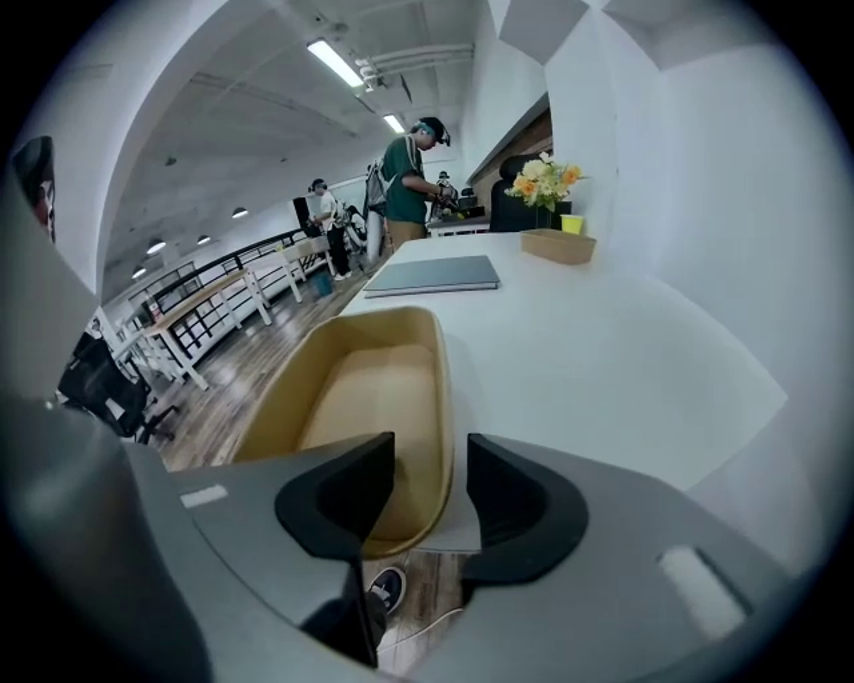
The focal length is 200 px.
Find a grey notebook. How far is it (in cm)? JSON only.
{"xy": [434, 276], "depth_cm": 33.6}
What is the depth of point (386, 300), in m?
0.31
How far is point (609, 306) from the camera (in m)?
0.22
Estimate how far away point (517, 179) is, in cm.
45.5
